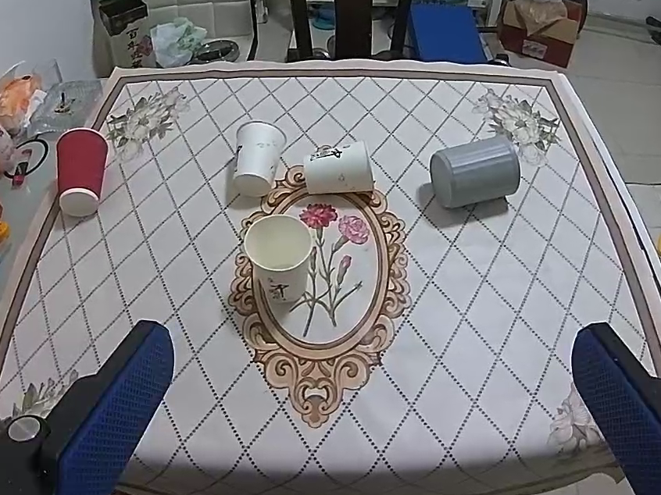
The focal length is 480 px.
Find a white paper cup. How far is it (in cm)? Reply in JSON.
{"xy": [277, 243], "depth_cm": 52.4}
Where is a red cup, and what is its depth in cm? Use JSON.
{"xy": [82, 148], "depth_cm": 63.6}
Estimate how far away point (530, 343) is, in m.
0.54
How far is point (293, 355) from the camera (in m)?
0.52
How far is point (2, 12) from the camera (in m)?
0.78
